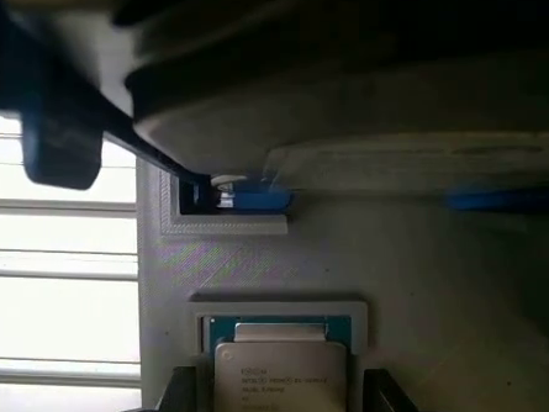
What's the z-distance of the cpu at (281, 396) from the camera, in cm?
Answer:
15.0 centimeters
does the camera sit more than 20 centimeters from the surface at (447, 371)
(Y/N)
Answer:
N
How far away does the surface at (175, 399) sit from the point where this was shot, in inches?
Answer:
4.6 inches
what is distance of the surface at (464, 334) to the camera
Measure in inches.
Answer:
6.5 inches
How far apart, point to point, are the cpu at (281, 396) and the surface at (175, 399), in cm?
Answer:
4.3 centimeters
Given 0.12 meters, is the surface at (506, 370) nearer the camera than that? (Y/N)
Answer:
N
